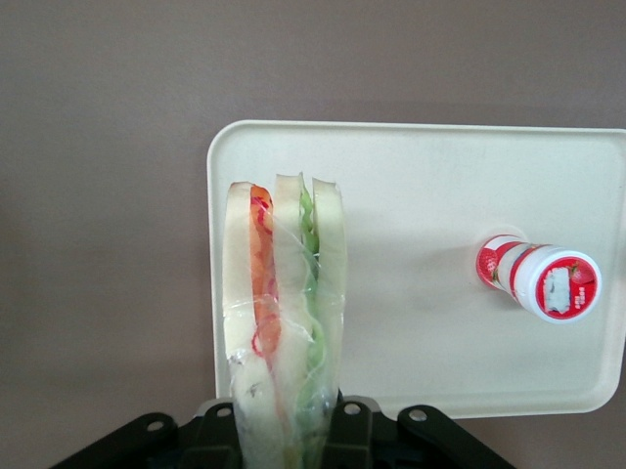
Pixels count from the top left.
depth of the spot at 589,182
13.2 inches

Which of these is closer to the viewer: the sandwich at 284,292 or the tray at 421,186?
The sandwich

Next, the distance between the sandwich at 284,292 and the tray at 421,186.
9.5 inches

